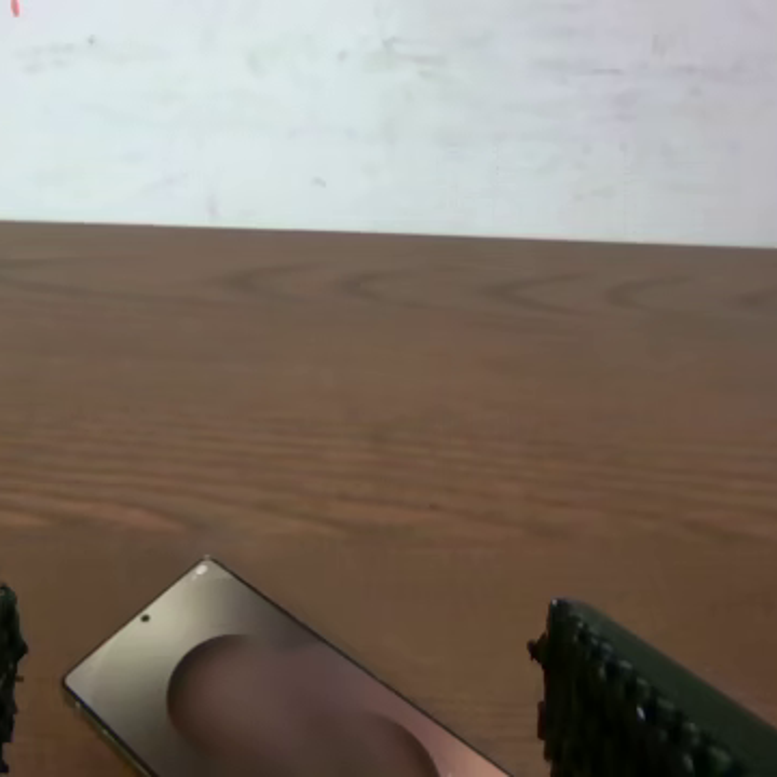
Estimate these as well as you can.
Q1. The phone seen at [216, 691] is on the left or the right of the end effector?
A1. Easy: left.

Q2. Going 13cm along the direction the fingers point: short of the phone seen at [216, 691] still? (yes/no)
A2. no

